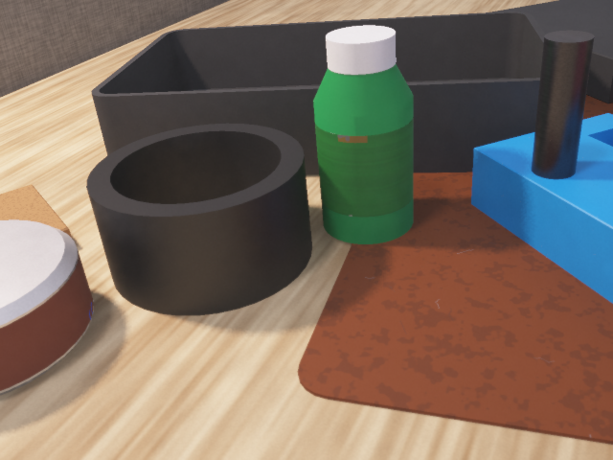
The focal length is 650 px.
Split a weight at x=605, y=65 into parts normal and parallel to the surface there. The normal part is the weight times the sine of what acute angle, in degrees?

About 0°.

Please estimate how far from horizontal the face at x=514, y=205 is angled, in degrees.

About 90°.

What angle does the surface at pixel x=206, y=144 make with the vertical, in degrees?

About 0°.

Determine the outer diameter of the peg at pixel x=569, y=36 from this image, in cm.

About 1.9 centimeters.

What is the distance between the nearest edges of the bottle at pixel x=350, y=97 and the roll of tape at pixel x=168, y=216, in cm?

About 0.8 centimeters.

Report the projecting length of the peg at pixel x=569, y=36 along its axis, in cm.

About 5.9 centimeters.

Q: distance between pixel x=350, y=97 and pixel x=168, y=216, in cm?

About 9.2 centimeters.

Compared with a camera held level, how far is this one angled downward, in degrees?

About 30°.

